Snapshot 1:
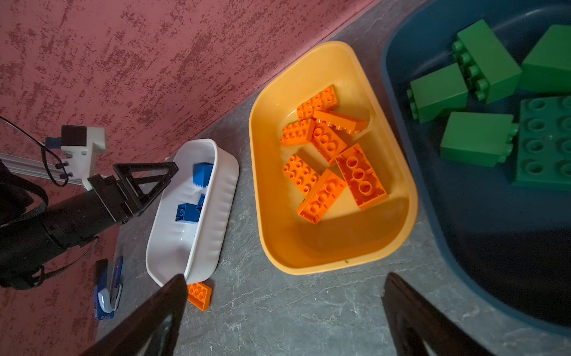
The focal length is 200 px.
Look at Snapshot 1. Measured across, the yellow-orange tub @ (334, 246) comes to 16.4 cm.
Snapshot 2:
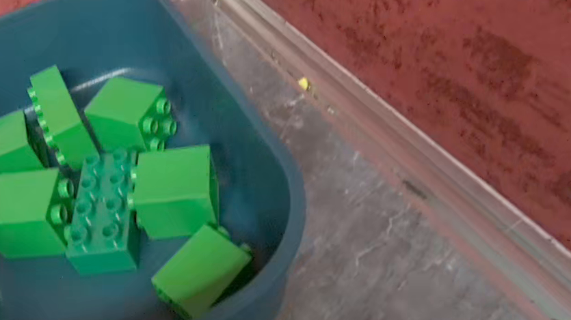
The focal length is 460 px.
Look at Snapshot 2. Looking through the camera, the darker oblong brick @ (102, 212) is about 24.0 cm away.
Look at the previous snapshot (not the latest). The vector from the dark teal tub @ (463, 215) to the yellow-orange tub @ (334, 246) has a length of 12.6 cm.
